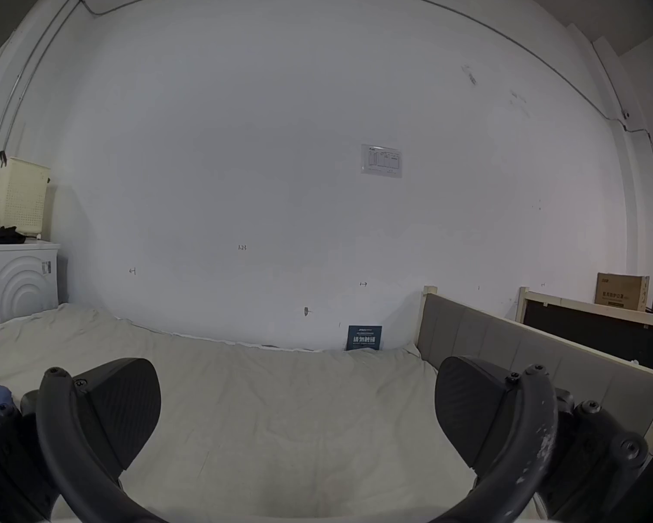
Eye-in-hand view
- From the camera's point of view, is the spot at (341, 211) or the spot at (342, 380) farther away?
= spot at (341, 211)
- From this vantage point, how far off is the spot at (366, 83) (centimeters)?
= 116.0
- Say the depth of the spot at (273, 172). Use centimeters.
= 113.8
- What's the depth of the spot at (272, 224) in this frame (centimeters)?
= 115.5
- Kindly provide the distance between the spot at (366, 83) and the spot at (273, 172). Use centimeters.
= 77.0
- What's the camera depth reading for the spot at (178, 314) (centimeters)?
= 111.8
